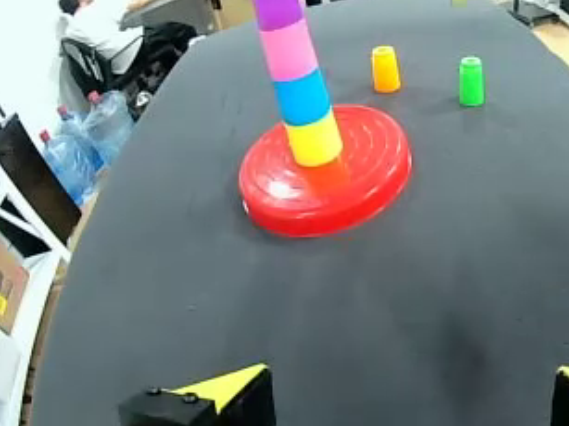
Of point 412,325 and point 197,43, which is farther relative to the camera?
point 197,43

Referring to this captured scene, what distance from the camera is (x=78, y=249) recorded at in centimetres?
45.4

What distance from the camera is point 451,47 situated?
510 mm

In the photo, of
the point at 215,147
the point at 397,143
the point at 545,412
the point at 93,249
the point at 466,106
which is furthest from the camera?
the point at 215,147

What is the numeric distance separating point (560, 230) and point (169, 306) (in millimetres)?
339

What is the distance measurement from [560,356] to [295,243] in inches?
8.92

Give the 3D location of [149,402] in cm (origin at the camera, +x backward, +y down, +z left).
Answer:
(-7.6, 4.0, 3.3)

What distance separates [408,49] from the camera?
0.540 metres

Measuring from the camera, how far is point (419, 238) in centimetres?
29.5

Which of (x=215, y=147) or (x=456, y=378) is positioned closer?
(x=456, y=378)

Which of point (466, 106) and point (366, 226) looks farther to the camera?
point (466, 106)

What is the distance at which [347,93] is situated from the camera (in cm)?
48.7

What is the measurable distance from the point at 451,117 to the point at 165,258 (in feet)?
1.101

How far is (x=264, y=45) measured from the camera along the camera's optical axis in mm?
298

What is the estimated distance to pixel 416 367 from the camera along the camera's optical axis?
0.740 feet

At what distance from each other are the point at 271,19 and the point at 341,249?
0.626 feet

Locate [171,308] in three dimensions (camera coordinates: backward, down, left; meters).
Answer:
(-0.334, 0.081, 0.105)

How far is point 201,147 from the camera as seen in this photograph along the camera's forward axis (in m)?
0.507

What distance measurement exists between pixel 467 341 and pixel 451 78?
35.6cm

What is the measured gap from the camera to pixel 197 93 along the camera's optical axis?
2.124 feet

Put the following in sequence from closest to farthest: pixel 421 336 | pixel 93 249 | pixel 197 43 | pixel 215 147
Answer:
1. pixel 421 336
2. pixel 93 249
3. pixel 215 147
4. pixel 197 43

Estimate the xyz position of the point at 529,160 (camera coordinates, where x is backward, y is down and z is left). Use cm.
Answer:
(-31.3, -5.3, -22.6)

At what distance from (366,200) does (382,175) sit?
29 millimetres
